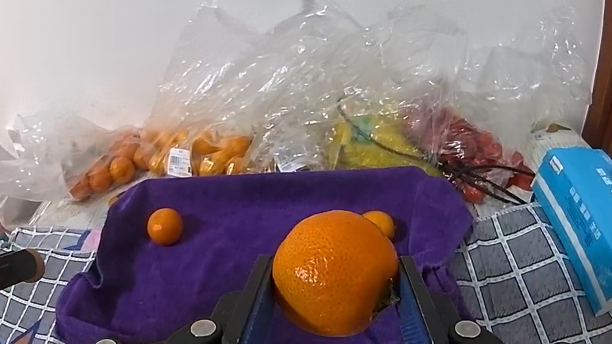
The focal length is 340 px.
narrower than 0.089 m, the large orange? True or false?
True
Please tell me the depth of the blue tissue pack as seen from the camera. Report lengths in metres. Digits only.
0.209
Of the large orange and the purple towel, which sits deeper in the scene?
purple towel
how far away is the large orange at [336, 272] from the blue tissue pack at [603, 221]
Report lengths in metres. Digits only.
0.244
